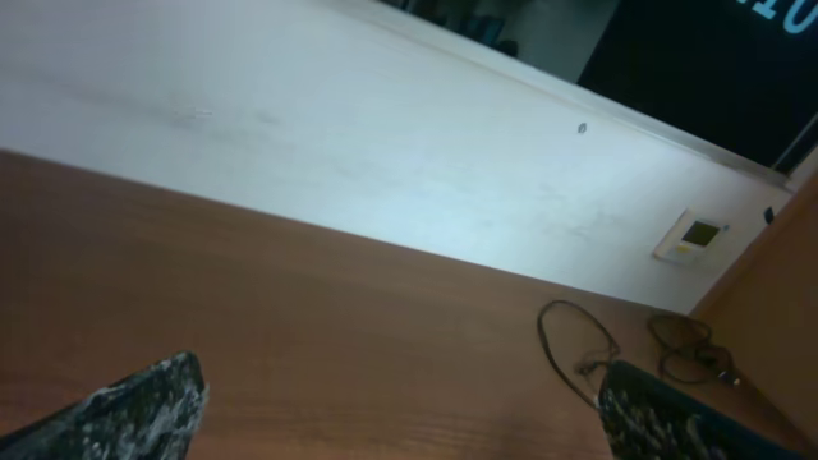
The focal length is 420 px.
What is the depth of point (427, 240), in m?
0.828
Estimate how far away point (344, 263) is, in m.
0.698
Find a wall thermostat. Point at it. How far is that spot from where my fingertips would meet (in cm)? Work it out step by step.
Where the fingertips would meet: at (406, 378), depth ≈ 9.5 cm
Wall thermostat: at (694, 234), depth ≈ 92.2 cm
Forward = object depth − fingertip depth = 92.2 − 9.5 = 82.7 cm
Right of the fingertips ≈ 63.8 cm
Down from the fingertips ≈ -2.6 cm
Straight-line distance = √(forward² + right² + down²) = √(82.7² + 63.8² + (-2.6)²) = 104.5 cm
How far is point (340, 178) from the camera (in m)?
0.726
